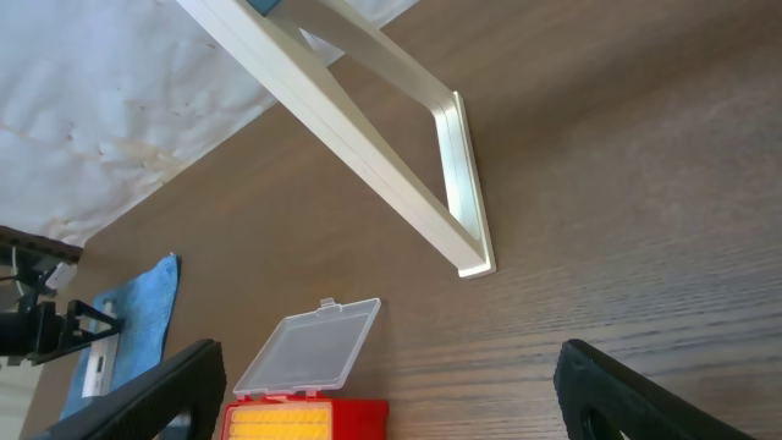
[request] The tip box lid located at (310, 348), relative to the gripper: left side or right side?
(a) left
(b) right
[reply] a
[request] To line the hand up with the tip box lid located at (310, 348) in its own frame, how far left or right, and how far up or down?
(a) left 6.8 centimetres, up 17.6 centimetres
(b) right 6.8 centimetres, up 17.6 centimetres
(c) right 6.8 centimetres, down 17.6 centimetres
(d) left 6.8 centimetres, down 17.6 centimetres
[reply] d
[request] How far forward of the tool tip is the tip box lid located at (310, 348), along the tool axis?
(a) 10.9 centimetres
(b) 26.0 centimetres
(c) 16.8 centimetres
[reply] c
